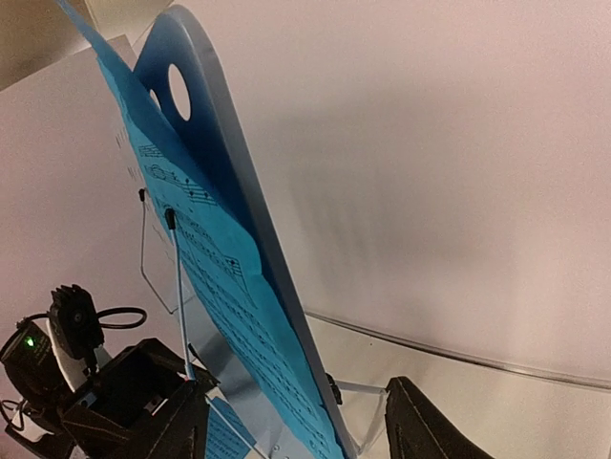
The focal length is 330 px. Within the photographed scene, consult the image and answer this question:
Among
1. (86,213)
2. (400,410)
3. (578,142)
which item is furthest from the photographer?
(86,213)

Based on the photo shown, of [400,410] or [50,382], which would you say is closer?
[400,410]

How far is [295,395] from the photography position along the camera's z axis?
0.498 ft

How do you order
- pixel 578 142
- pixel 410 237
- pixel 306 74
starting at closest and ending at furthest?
pixel 578 142 → pixel 306 74 → pixel 410 237

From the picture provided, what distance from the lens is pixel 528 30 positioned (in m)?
0.259

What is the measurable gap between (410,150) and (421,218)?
0.407 ft

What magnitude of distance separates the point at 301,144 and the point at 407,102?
0.232m

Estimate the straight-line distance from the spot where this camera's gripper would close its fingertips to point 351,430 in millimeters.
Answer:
643

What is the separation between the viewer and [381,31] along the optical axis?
38.0 centimetres

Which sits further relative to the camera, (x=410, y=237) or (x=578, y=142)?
(x=410, y=237)

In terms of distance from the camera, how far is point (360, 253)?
0.678 metres

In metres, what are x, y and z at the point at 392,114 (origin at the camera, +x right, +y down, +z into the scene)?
(0.138, -0.170, 0.451)

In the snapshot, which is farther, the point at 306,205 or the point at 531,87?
the point at 306,205

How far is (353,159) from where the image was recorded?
1.797 ft

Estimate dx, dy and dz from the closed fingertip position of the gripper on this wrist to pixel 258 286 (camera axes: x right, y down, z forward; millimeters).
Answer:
(-13, -33, 16)

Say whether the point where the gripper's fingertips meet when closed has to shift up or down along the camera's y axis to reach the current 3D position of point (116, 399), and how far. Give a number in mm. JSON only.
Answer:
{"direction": "down", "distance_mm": 89}

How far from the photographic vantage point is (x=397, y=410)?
8.1 cm

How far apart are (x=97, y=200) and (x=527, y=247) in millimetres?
936

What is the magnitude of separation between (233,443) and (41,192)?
766 mm

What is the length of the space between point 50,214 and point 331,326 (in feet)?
2.655

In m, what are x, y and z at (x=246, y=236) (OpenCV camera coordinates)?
(-0.016, 0.002, 0.102)

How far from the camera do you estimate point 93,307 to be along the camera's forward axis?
222mm

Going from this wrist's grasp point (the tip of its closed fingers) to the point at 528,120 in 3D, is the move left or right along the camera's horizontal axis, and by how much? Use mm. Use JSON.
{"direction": "right", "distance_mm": 285}

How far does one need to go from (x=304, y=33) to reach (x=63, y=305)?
479 millimetres

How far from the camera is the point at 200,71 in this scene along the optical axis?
8.1cm

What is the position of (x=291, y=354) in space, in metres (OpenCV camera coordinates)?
(-0.003, 0.049, 0.123)

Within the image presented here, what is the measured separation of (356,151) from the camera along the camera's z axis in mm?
535
